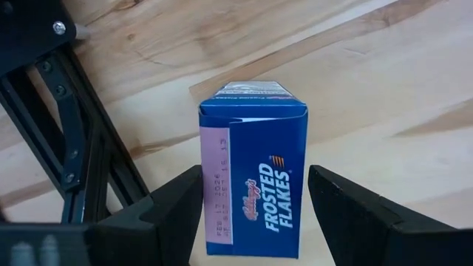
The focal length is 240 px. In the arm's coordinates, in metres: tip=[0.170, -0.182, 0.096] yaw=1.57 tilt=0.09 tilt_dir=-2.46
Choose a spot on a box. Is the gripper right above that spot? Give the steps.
Box: pixel (253, 115)
Where the gripper would land: (260, 176)
Offset right in the picture ≈ -0.003 m
Offset up in the picture ≈ 0.030 m
Picture right, in the arm's axes = (cos(yaw), sin(yaw)) = (cos(1.57), sin(1.57)) = (0.001, 1.000)
Picture up, in the arm's axes = (-sin(yaw), cos(yaw)) = (-1.000, 0.001)
Move = offset right × picture right + offset up × picture up = -0.003 × (0.001, 1.000) + 0.030 × (-1.000, 0.001) = (-0.030, -0.003) m
Target = tip + move = (0.170, -0.182) + (-0.030, -0.003) = (0.140, -0.185) m
Length of the move = √((-0.030)² + (-0.003)²) = 0.030 m
Lined up (within 0.02 m)? 0.030 ≥ 0.02, so no
